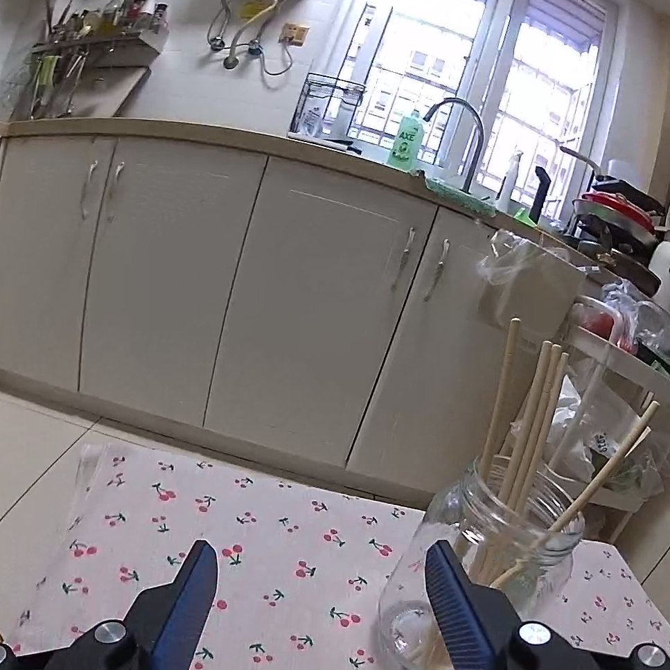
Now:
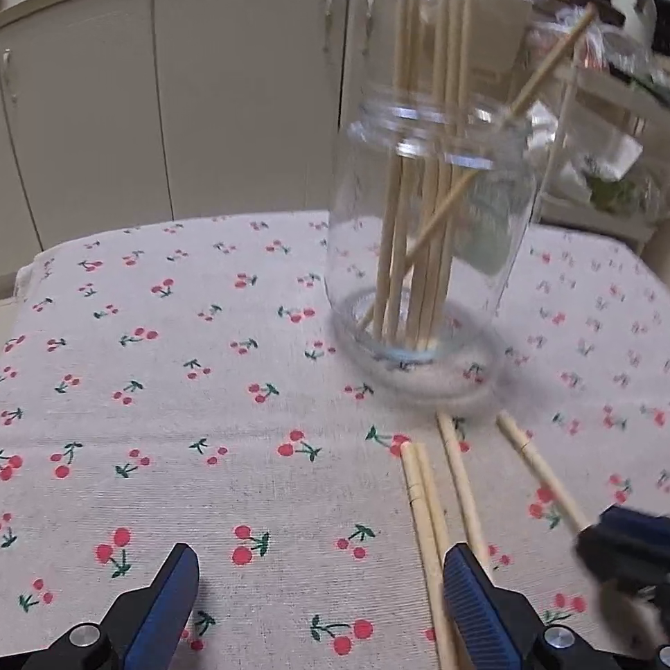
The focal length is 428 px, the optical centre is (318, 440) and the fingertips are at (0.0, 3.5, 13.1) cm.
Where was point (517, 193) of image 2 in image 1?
[555, 581]
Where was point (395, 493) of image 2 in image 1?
out of view
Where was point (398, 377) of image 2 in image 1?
out of view
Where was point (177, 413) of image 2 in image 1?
out of view
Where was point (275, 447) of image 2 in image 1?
out of view
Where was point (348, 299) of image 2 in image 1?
[389, 611]
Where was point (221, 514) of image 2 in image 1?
out of view
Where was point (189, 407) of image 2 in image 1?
out of view
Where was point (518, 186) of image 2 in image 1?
[557, 577]
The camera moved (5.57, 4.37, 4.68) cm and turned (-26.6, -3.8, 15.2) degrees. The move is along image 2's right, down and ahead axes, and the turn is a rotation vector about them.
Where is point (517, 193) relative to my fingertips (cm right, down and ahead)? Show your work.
Match in image 1: (555, 581)
Lens distortion: too large to triangulate
Depth ~ 12.7 cm
Right of the camera ~ 7.4 cm
Down from the camera ~ -9.2 cm
Offset = (right, down, depth) - fingertips = (7.4, -9.2, 12.7) - (0.0, 3.5, 13.1) = (7.4, -12.7, -0.4) cm
Would closing now pinch that exact spot? no
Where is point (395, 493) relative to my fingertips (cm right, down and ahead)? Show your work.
Match in image 1: out of view, so can't triangulate
Depth ~ 15.2 cm
Right of the camera = (x - centre x) * depth / focal length = (395 - 318) * 15.2 / 428 = 2.7 cm
Down from the camera = (y - centre y) * depth / focal length = (493 - 440) * 15.2 / 428 = 1.9 cm
Offset = (right, down, depth) - fingertips = (2.7, 1.9, 15.2) - (0.0, 3.5, 13.1) = (2.7, -1.6, 2.1) cm
Would closing now pinch that exact spot? no
